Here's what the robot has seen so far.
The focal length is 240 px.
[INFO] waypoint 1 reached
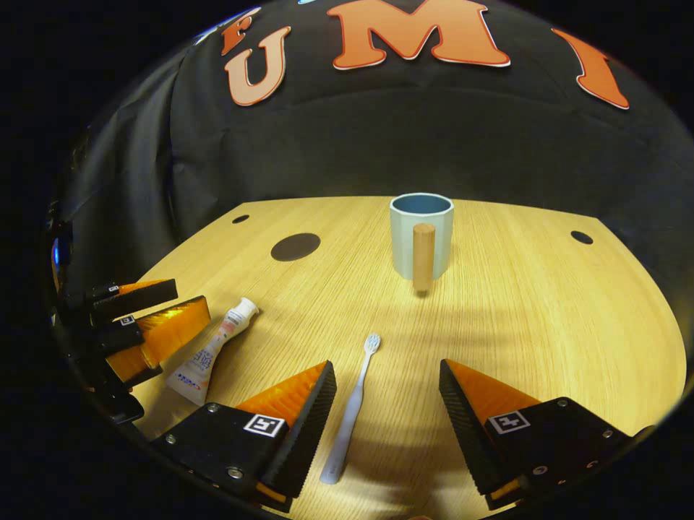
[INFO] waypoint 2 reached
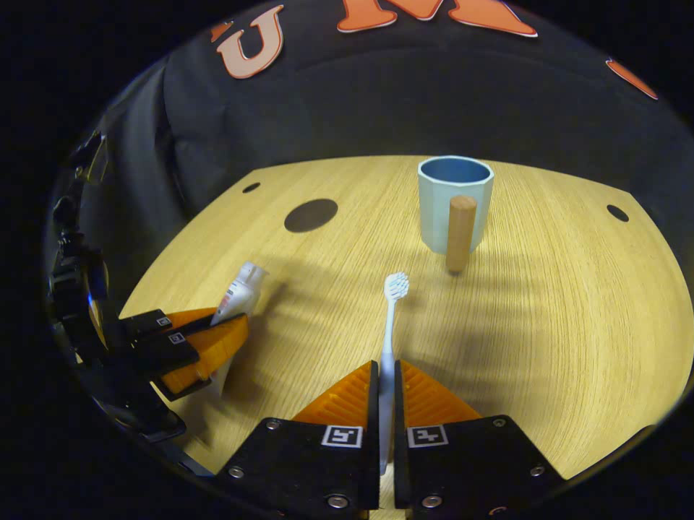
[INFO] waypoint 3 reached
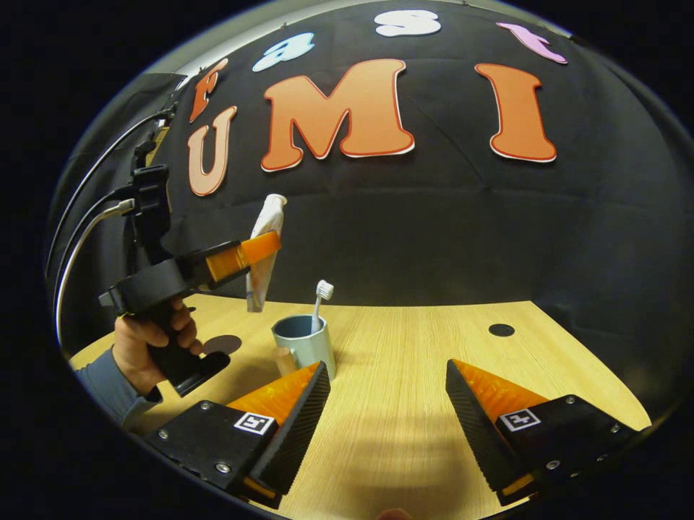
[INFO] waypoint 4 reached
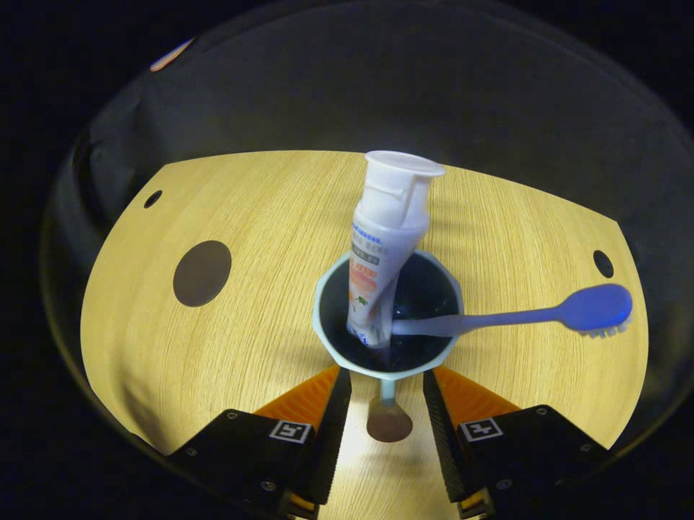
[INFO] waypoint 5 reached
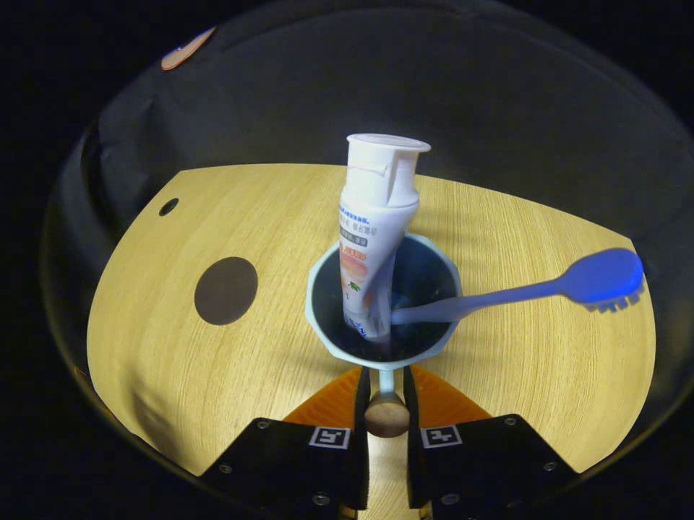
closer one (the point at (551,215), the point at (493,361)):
point at (493,361)
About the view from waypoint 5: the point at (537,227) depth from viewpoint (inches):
10.2
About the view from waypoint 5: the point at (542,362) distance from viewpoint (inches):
6.5
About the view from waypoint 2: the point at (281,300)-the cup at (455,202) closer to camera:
cup at (455,202)
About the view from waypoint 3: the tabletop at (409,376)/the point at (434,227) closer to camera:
tabletop at (409,376)
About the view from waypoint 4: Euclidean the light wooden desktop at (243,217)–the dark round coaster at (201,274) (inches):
4.0
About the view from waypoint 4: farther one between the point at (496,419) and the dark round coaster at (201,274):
dark round coaster at (201,274)
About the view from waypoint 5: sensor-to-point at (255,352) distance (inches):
8.5
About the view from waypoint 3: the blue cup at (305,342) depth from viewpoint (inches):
11.5
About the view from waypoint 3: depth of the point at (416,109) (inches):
14.8
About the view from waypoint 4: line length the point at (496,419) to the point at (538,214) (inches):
13.4
